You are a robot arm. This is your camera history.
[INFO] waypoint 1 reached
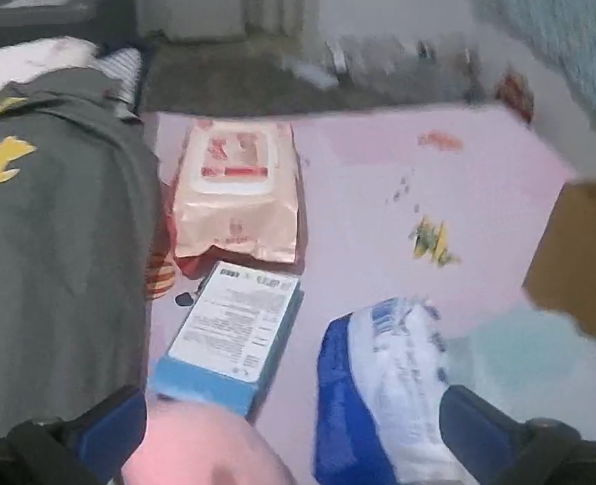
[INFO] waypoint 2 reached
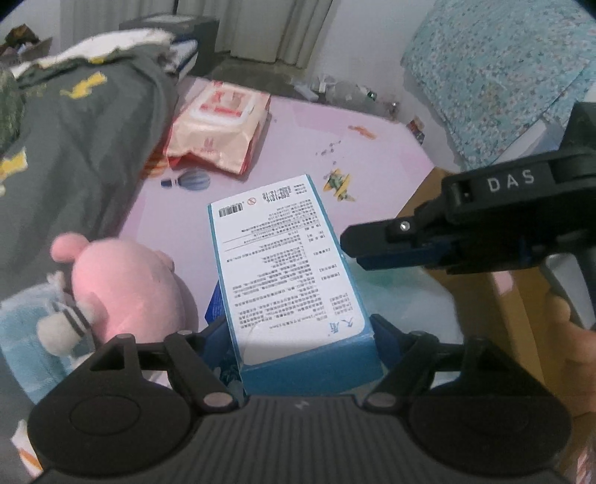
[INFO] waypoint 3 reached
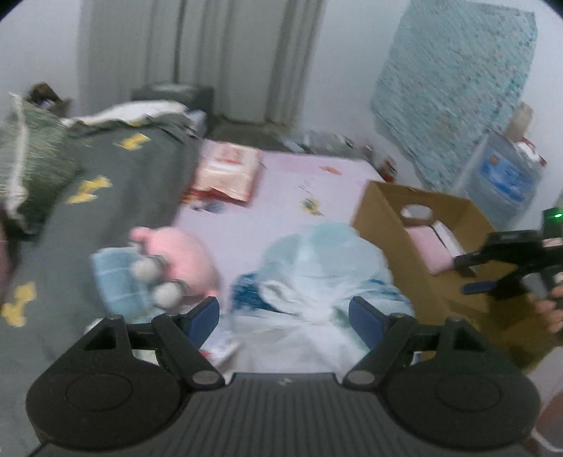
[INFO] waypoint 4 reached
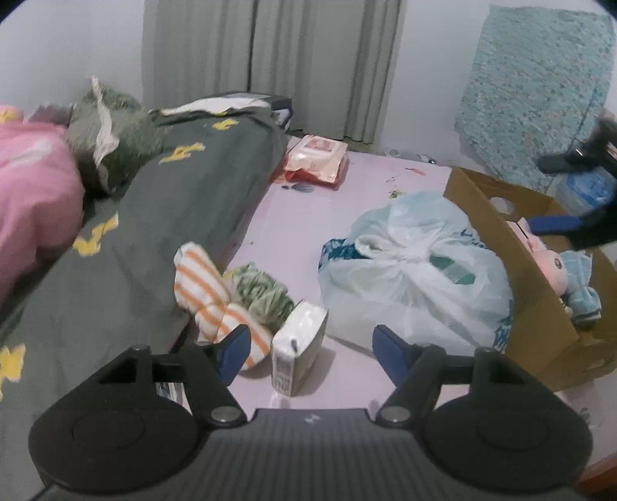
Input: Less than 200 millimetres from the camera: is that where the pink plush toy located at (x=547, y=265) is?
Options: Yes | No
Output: No
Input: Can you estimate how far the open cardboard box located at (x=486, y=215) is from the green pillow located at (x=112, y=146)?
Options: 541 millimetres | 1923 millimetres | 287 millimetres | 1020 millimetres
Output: 541 millimetres
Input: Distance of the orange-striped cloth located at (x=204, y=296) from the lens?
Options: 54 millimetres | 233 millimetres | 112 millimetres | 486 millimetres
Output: 233 millimetres
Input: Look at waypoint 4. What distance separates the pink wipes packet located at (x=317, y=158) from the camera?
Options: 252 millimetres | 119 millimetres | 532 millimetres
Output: 532 millimetres
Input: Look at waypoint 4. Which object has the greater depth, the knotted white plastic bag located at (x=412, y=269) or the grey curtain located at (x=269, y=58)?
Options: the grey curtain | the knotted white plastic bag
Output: the grey curtain
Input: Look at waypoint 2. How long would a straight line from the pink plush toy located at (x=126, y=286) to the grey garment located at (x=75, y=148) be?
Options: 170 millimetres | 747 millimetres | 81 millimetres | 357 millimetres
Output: 170 millimetres
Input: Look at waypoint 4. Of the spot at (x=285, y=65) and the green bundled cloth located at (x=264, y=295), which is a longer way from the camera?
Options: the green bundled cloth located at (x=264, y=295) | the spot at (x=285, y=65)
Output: the spot at (x=285, y=65)
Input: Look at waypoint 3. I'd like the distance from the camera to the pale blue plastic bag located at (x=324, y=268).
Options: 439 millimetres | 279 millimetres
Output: 279 millimetres
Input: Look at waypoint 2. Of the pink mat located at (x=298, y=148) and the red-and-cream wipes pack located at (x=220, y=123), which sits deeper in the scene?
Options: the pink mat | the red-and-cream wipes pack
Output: the pink mat
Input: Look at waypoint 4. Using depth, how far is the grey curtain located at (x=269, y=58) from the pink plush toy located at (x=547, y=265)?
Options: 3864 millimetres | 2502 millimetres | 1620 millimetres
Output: 2502 millimetres
